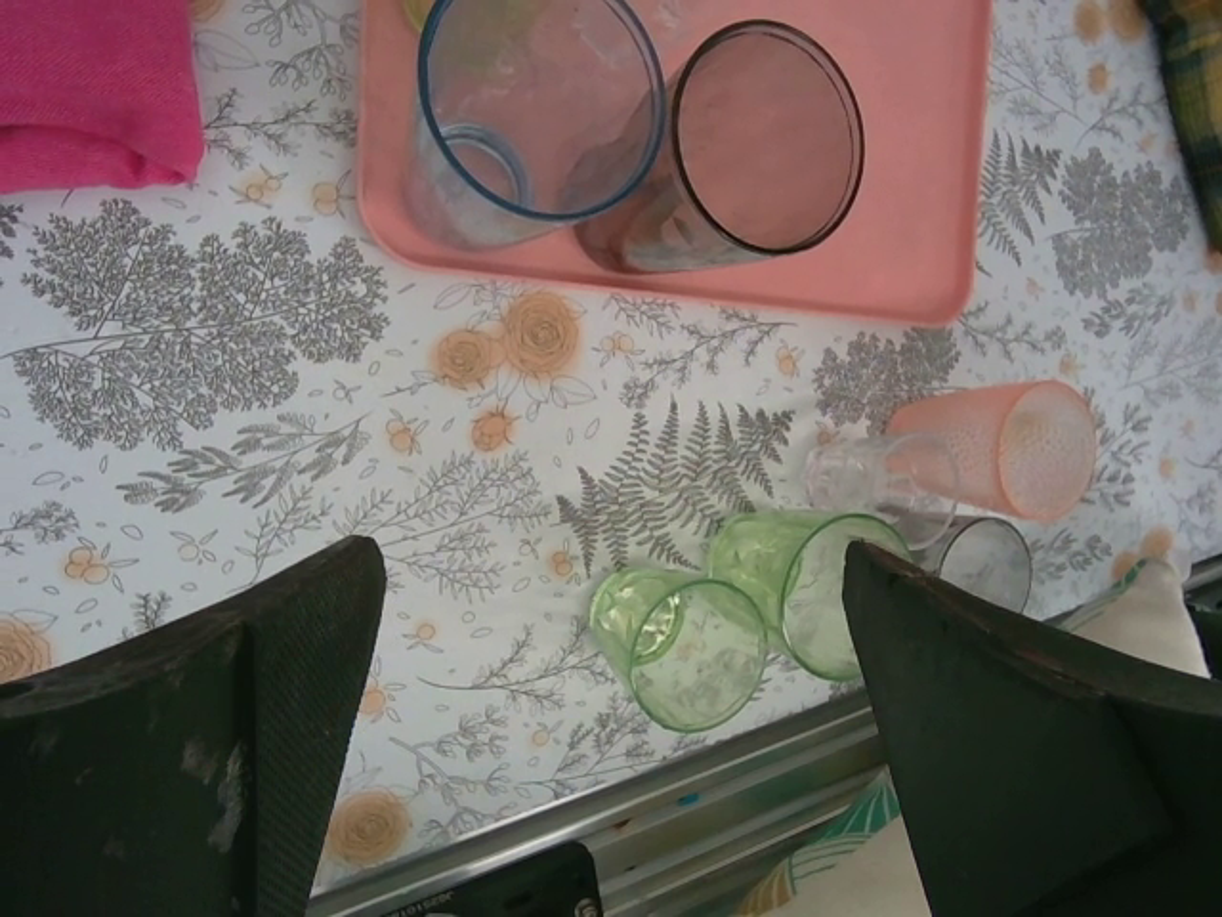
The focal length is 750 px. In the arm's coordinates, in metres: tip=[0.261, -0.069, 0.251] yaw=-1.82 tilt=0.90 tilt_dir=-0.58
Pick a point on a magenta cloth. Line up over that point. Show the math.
Magenta cloth: at (100, 100)
Where the gripper would land: (434, 480)
Gap right in the picture ≈ -0.133 m
Gap up in the picture ≈ 0.152 m
Picture right, in the arm's axes = (cos(yaw), sin(yaw)) = (cos(-1.82), sin(-1.82)) = (-0.247, -0.969)
Picture up, in the arm's axes = (-sin(yaw), cos(yaw)) = (0.969, -0.247)
Move = gap right × picture right + gap up × picture up = -0.133 × (-0.247, -0.969) + 0.152 × (0.969, -0.247) = (0.180, 0.091) m
Goal = tip + move = (0.261, -0.069) + (0.180, 0.091) = (0.441, 0.022) m
Distance to move = √(0.180² + 0.091²) = 0.202 m
Lined up before the move (within 0.02 m)? 0.202 ≥ 0.02, so no
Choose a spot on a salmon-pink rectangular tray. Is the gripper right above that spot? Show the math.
Salmon-pink rectangular tray: at (898, 262)
Where the gripper would land: (434, 480)
Gap right in the picture ≈ 0.289 m
Gap up in the picture ≈ 0.131 m
Picture right, in the arm's axes = (cos(yaw), sin(yaw)) = (cos(-1.82), sin(-1.82)) = (-0.247, -0.969)
Picture up, in the arm's axes = (-sin(yaw), cos(yaw)) = (0.969, -0.247)
Move = gap right × picture right + gap up × picture up = 0.289 × (-0.247, -0.969) + 0.131 × (0.969, -0.247) = (0.056, -0.312) m
Goal = tip + move = (0.261, -0.069) + (0.056, -0.312) = (0.317, -0.381) m
Distance to move = √(0.056² + (-0.312)²) = 0.317 m
Lined up (within 0.02 m)? 0.317 ≥ 0.02, so no
